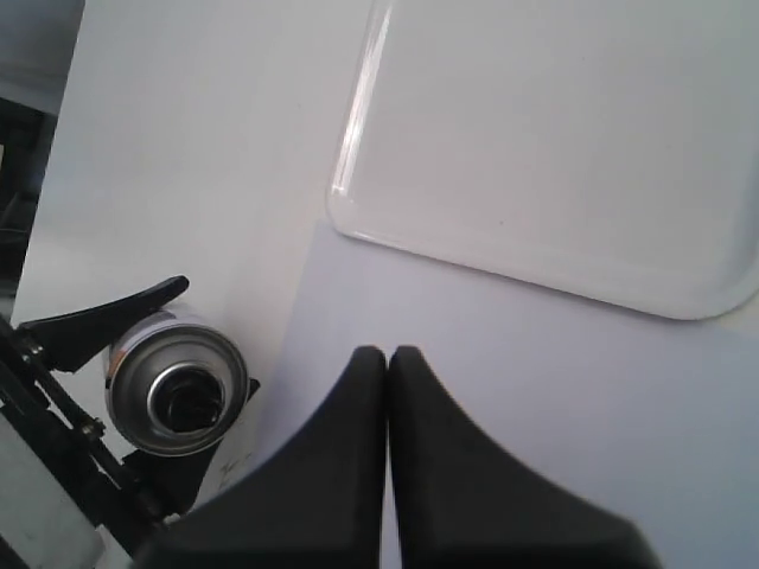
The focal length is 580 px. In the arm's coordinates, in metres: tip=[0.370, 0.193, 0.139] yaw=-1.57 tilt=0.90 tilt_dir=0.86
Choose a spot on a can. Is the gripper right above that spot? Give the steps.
Can: pixel (178, 384)
Spot straight below the gripper: (649, 400)
Error right in the image ≈ -0.179 m
Error up in the image ≈ 0.002 m
Image right, in the arm's axes = (cos(yaw), sin(yaw)) = (cos(-1.57), sin(-1.57)) = (0.001, -1.000)
Image up, in the arm's axes = (-sin(yaw), cos(yaw)) = (1.000, 0.001)
Move = error right * image right + error up * image up = -0.179 * (0.001, -1.000) + 0.002 * (1.000, 0.001) = (0.002, 0.179) m
Target = tip + move = (0.370, 0.193) + (0.002, 0.179) = (0.372, 0.372) m
Length of the move = sqrt(0.002^2 + 0.179^2) = 0.179 m
Lined up (within 0.02 m)? 0.179 >= 0.02, so no
